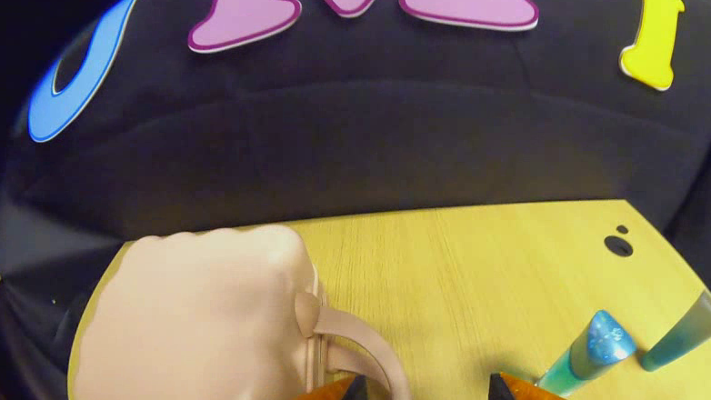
1. The pale pink suitcase at (192, 342) — depth (cm)? Return JSON.
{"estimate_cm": 14.0}
2. Estimate how far from the lens the blue-capped bottle at (587, 355) is. (in cm) Return JSON.
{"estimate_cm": 10.5}
3. Who is nearer to the camera, the surface at (479, 159) or the surface at (372, 44)? Return JSON.
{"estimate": "surface at (372, 44)"}
